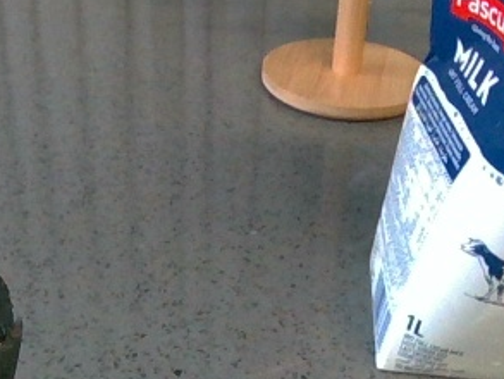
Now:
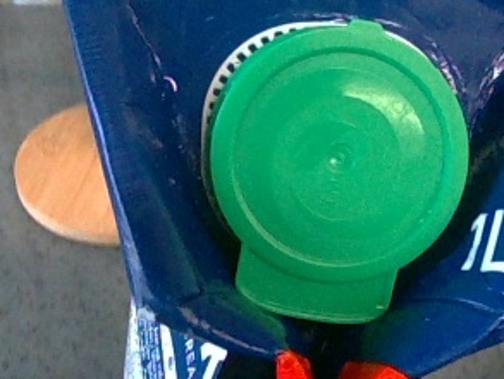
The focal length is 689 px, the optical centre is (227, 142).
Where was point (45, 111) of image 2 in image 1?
[273, 44]
